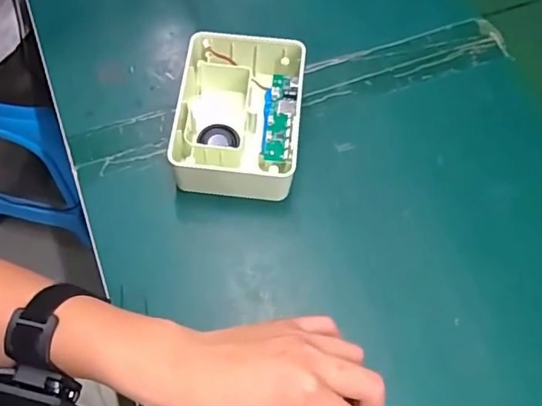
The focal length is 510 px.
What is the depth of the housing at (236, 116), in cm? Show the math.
Edges: (244, 35), (226, 196)
True span ≈ 14.6 cm
Span in the image = sqrt((244 - 226)^2 + (196 - 35)^2) = 162 px
Distance from the camera = focal length * true span / span in the image = 510 * 14.6 / 162 = 46.0 cm
